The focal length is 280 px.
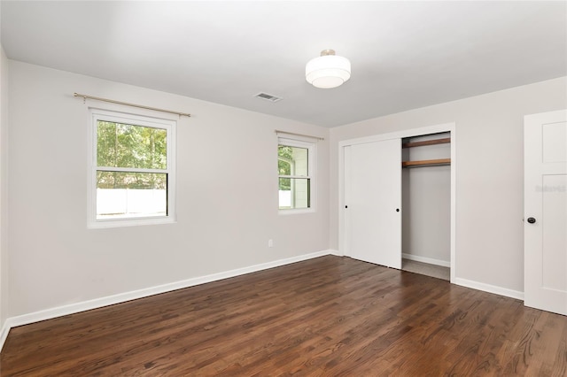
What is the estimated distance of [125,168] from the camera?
10.8 ft

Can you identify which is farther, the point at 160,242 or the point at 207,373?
the point at 160,242

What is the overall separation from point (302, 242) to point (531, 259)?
312 cm

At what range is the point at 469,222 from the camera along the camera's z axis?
12.2 feet

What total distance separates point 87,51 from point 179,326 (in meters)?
2.65

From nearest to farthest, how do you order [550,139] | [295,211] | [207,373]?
[207,373] < [550,139] < [295,211]

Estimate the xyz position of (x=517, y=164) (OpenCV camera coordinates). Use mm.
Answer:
(2793, -290, 3316)

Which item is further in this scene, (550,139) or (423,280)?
(423,280)

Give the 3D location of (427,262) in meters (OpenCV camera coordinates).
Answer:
(2.51, 1.29, 4.85)

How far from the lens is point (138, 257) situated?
10.9 ft

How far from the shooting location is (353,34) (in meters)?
2.19

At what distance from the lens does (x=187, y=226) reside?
3.72 metres

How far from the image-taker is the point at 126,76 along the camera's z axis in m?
3.04

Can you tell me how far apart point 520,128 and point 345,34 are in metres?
2.63

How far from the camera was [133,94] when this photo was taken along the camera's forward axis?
3309 mm

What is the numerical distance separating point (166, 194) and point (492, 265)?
14.0 feet

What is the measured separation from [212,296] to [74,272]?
147 cm

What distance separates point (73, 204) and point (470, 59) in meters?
4.23

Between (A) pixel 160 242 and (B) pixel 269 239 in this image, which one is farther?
(B) pixel 269 239

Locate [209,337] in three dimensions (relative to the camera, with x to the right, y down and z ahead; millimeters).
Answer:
(-648, 1307, 2436)

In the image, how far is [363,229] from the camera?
504cm

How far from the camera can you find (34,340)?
2.38m

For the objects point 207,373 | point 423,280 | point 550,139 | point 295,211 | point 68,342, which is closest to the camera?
point 207,373
